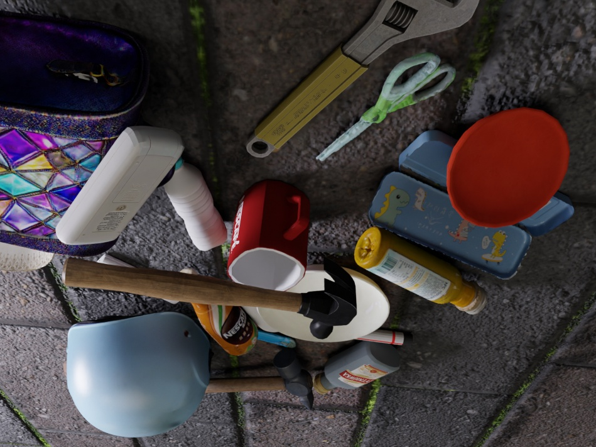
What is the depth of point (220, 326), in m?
0.792
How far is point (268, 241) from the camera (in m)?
0.601
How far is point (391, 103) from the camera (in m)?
0.539
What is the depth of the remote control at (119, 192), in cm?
50.5
